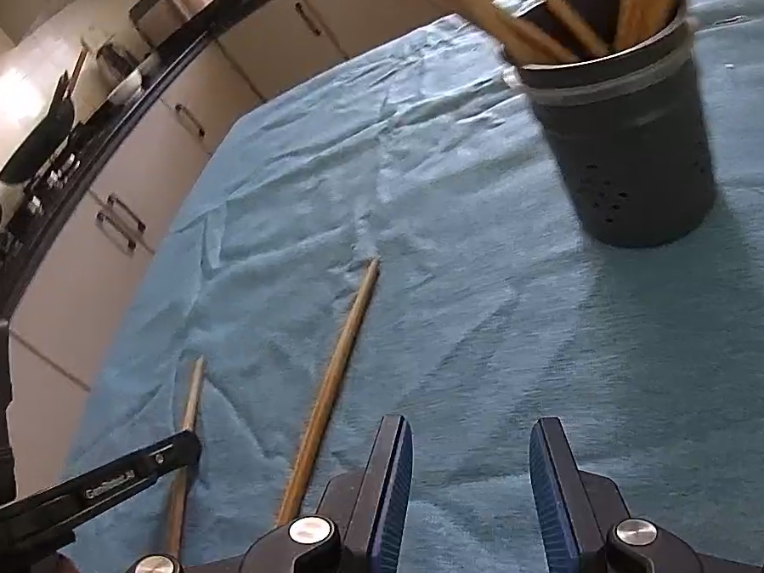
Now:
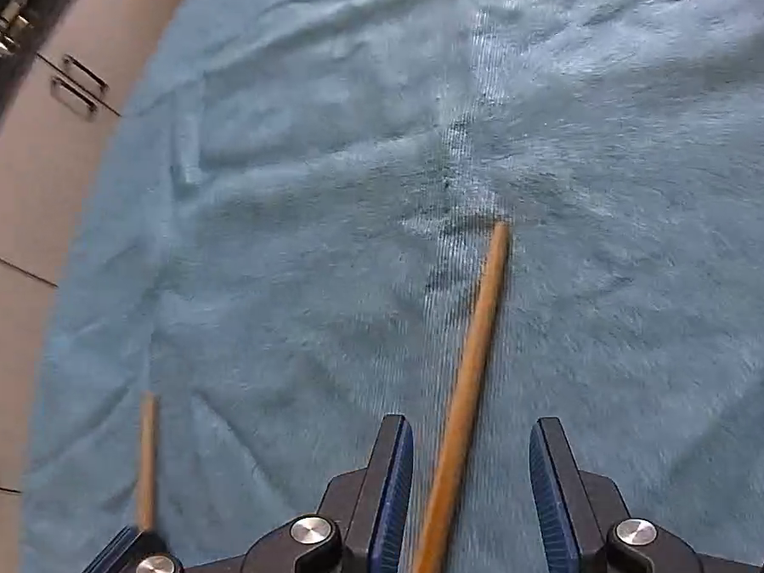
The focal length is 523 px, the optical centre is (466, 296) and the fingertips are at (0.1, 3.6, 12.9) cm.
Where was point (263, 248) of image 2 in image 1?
[255, 295]
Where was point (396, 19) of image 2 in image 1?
[343, 163]
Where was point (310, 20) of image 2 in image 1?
[295, 167]
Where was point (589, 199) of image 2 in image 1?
[422, 243]
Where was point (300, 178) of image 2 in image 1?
[279, 256]
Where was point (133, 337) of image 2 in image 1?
[165, 360]
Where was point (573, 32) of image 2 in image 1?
[434, 158]
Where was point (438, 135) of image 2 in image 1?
[352, 224]
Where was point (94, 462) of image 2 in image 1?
[127, 439]
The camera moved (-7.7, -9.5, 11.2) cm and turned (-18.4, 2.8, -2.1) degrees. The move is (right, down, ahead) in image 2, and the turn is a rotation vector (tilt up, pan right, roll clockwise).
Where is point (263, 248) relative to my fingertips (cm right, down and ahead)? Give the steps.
In image 1: (255, 295)
Lens distortion: small
Corrected for the turn = (255, 295) rotated by (18.4, -2.8, 2.1) degrees = (215, 110)
Shift in y = 110 − 248 = -138 px
Pixels from centre = 110 − 296 = -186 px
Depth = (focal length × move down − pixels from centre × move ahead) / shift = (523 × (-9.5) − (-186) × 11.2) / (-138) = (-4968.5 − (-2083.2)) / (-138) = -2885.3 / (-138) = 20.9 cm
Right of the camera ≈ -8.6 cm
Down from the camera ≈ -2.0 cm
Offset = (right, down, depth) − fingertips = (-8.6, -2.0, 20.9) − (0.1, 3.6, 12.9) = (-8.7, -5.6, 8.0) cm
Would closing now pinch that exact spot? no
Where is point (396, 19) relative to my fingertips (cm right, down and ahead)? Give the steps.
In image 1: (343, 163)
Lens distortion: significant, but it mostly cancels in the depth
Corrected for the turn = (343, 163) rotated by (18.4, -2.8, 2.1) degrees = (303, -49)
Shift in x = 303 − 396 = -93 px
Pixels from centre = 303 − 466 = -163 px
Depth = (focal length × move right − pixels from centre × move ahead) / shift = (523 × (-7.7) − (-163) × 11.2) / (-93) = (-4027.1 − (-1825.6)) / (-93) = -2201.5 / (-93) = 23.7 cm
Right of the camera ≈ -3.5 cm
Down from the camera ≈ -14.1 cm
Offset = (right, down, depth) − fingertips = (-3.5, -14.1, 23.7) − (0.1, 3.6, 12.9) = (-3.6, -17.7, 10.8) cm
Would closing now pinch that exact spot? no
